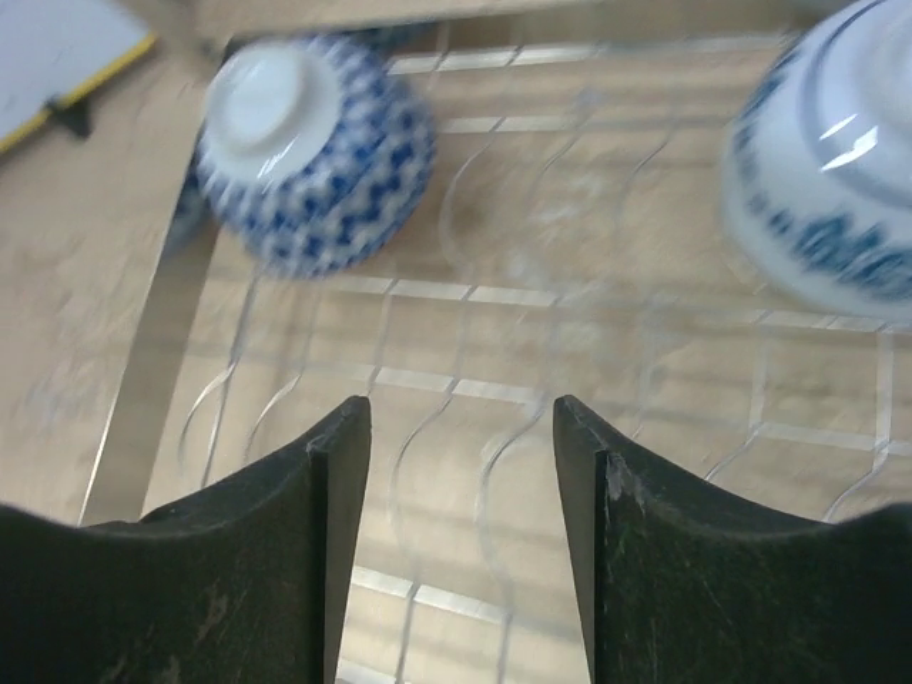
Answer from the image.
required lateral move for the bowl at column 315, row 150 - Left.
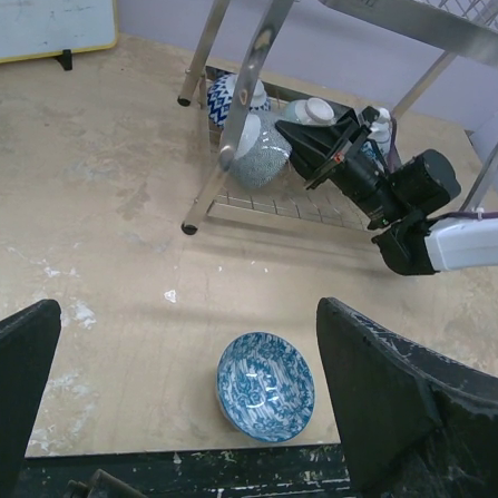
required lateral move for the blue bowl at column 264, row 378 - Right.
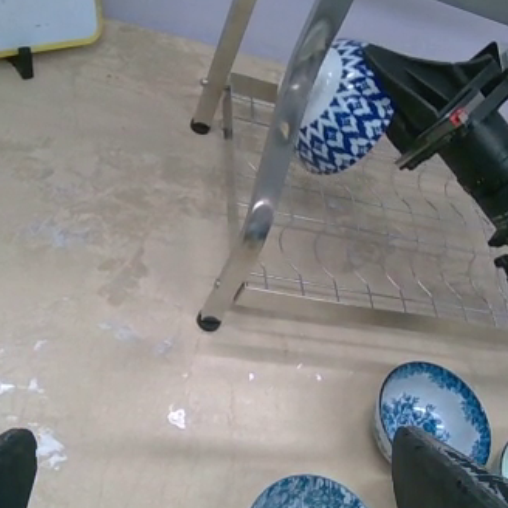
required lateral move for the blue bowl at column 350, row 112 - Right.
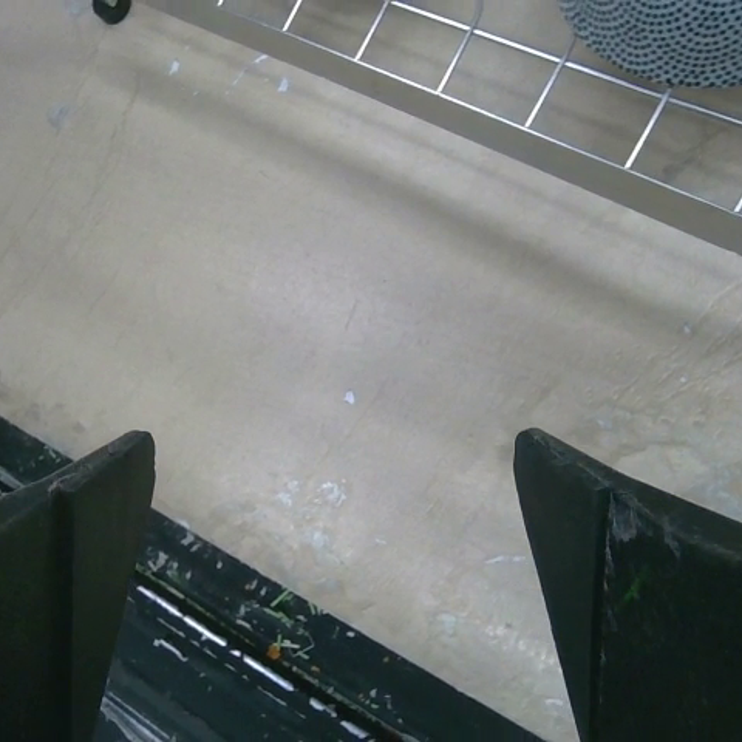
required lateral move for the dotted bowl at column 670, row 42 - Right.
